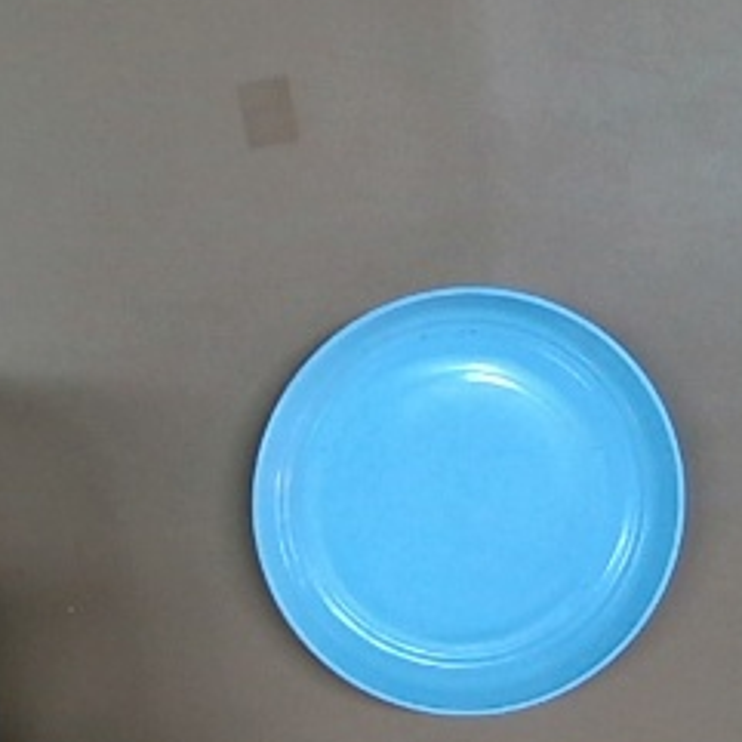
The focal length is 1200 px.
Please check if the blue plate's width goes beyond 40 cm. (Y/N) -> N
